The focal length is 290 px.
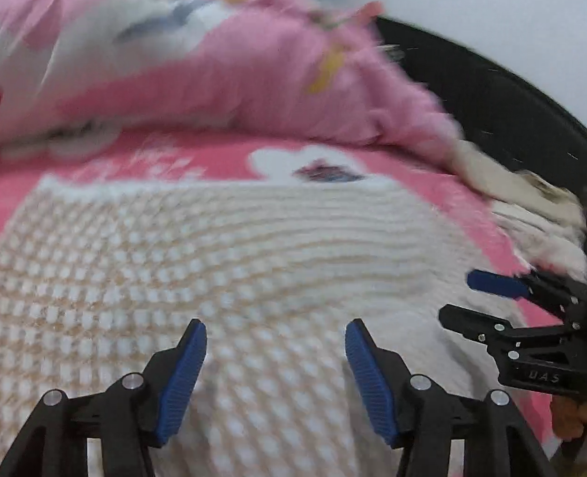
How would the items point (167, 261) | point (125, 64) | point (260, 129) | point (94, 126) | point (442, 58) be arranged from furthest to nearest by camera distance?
1. point (442, 58)
2. point (260, 129)
3. point (94, 126)
4. point (125, 64)
5. point (167, 261)

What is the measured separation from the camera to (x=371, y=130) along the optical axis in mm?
476

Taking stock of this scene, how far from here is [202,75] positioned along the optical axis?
0.948 feet

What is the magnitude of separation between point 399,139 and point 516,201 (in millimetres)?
350

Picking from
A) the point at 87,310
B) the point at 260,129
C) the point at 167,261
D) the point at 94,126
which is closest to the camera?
the point at 87,310

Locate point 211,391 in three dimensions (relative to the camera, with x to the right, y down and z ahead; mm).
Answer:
(-37, 70, 115)

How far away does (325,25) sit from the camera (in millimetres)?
398

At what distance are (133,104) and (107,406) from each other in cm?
33.3

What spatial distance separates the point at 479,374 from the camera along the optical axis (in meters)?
0.166

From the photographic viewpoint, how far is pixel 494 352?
13.4cm

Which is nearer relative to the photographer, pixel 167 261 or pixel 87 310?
pixel 87 310

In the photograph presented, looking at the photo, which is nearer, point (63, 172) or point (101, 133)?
point (63, 172)

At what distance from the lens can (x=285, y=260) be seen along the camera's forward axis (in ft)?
0.600

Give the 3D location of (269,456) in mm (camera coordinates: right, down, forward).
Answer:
(-9, 95, 99)

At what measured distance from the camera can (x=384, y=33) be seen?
3.836ft

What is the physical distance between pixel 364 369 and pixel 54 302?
0.155 meters

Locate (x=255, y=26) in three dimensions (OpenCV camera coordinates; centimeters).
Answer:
(-4.6, -29.7, 31.8)

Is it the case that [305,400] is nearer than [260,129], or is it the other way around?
[305,400]

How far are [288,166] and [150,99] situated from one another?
0.644 ft

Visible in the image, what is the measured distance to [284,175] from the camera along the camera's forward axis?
35.0 cm

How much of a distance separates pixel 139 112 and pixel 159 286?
26.2 cm

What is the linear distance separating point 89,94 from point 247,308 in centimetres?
29.5

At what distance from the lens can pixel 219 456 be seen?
0.093 metres
